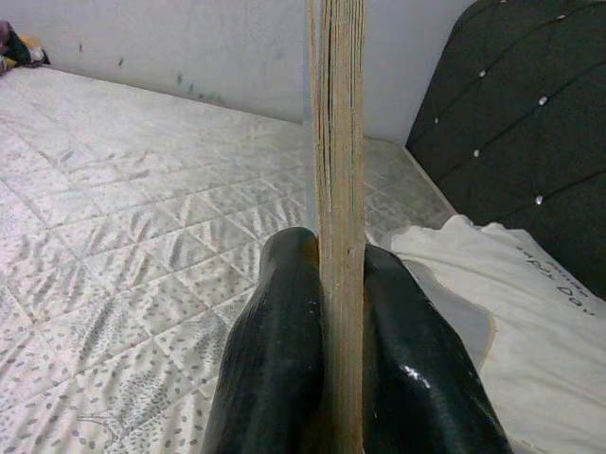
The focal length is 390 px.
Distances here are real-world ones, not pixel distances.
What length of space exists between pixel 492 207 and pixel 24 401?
0.97 meters

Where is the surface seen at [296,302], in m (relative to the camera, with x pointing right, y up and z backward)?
(-0.001, -0.013, -0.064)

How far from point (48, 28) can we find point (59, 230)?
0.90m

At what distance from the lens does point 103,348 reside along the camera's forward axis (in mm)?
487

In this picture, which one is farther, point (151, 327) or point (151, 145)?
point (151, 145)

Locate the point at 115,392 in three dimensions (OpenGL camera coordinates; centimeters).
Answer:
(-22.2, -19.7, -44.5)

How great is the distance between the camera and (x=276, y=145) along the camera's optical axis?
116.6cm

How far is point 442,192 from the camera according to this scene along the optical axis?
1.17 metres

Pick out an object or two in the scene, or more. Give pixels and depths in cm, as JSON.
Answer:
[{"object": "book", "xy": [338, 190], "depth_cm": 7.2}]

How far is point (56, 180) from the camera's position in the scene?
753 millimetres

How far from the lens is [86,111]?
40.64 inches

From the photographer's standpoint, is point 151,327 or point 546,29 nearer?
point 151,327

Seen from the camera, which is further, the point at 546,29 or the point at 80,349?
the point at 546,29

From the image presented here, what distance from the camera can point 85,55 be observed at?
1228 millimetres

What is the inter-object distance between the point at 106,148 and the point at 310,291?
97.3 cm

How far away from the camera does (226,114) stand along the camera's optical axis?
1.27m

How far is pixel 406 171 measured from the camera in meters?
1.25

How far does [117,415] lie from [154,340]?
0.11 meters
